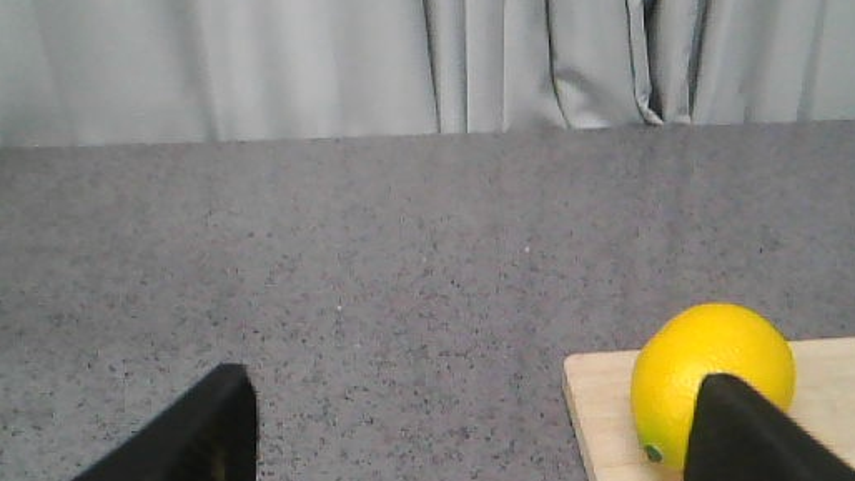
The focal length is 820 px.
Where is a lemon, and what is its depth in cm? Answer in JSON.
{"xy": [716, 338], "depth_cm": 36.7}
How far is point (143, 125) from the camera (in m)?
0.716
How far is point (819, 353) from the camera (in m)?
0.455
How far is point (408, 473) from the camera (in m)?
0.405
